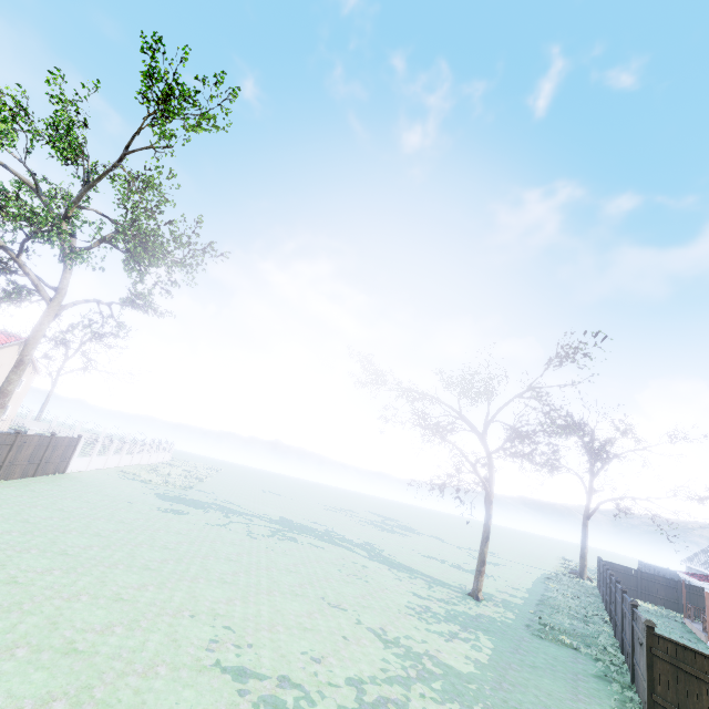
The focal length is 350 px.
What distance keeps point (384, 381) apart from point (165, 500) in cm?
1648

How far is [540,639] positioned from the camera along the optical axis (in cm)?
1432

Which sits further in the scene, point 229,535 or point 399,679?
point 229,535

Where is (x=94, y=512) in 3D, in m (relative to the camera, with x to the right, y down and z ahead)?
(-12.13, 7.37, 16.55)

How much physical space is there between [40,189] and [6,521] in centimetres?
3234

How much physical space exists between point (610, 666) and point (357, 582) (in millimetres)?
9684

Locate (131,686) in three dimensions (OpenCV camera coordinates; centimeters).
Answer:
(-407, 604, 646)

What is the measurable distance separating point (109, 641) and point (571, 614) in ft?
71.8

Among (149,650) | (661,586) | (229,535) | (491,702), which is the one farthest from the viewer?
(661,586)

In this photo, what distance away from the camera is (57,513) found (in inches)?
594

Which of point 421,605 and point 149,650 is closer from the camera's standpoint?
point 149,650

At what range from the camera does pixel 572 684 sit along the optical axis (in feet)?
36.2

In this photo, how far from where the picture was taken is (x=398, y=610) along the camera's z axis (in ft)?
44.3

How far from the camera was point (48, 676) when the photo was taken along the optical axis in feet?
20.4

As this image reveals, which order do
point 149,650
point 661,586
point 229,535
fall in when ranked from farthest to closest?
point 661,586 → point 229,535 → point 149,650

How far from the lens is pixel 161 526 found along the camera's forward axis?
55.3ft

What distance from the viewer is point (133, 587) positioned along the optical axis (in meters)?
10.2

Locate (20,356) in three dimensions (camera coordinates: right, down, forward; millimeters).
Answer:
(-27279, 136, 28953)

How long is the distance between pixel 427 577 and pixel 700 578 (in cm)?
1726

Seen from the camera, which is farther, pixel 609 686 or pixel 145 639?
pixel 609 686

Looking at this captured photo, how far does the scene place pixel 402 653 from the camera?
10242 millimetres

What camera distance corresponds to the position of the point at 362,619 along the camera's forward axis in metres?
11.9

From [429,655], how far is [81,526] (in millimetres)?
13799
